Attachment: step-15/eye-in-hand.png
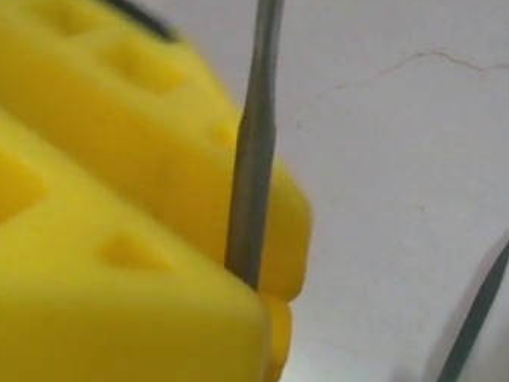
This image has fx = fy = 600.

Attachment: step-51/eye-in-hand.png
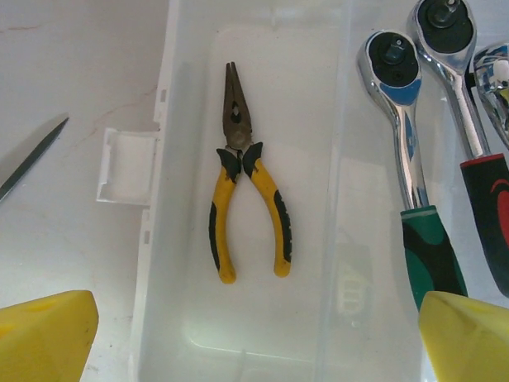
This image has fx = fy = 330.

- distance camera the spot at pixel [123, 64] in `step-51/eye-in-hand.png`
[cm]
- 26.2 centimeters
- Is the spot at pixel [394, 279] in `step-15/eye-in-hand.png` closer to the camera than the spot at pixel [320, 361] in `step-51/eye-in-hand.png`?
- no
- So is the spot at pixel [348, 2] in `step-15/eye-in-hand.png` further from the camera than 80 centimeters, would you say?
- no
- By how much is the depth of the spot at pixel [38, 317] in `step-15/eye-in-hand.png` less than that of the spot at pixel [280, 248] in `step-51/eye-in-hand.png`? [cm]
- 18.5 centimeters
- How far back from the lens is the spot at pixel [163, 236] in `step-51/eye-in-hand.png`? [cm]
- 19.3 centimeters
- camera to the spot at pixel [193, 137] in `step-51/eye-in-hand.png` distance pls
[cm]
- 24.4 centimeters
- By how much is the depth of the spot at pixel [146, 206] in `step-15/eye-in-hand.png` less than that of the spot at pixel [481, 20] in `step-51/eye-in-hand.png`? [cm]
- 16.5 centimeters
